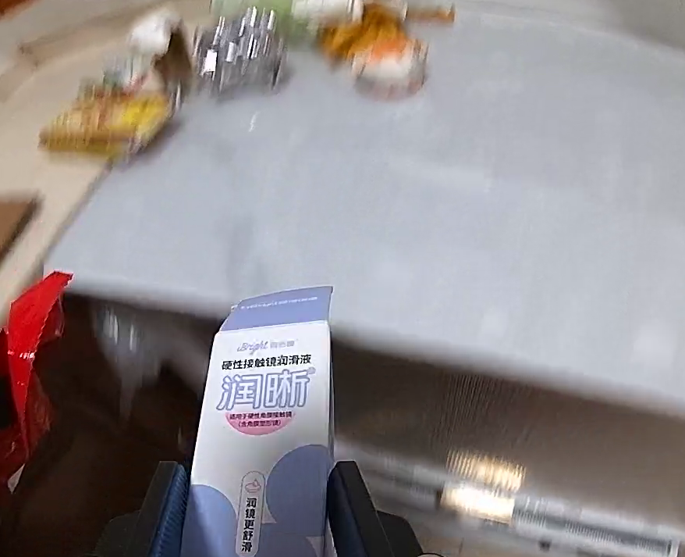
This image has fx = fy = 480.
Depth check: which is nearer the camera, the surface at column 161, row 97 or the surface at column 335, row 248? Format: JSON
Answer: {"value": "surface at column 335, row 248"}
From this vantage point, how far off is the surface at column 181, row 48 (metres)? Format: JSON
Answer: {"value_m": 0.39}
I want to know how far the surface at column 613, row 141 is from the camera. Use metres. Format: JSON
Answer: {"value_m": 0.30}
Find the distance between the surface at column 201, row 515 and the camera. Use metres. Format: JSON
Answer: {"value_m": 0.10}
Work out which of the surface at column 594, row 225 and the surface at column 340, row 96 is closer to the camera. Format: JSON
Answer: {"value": "surface at column 594, row 225"}
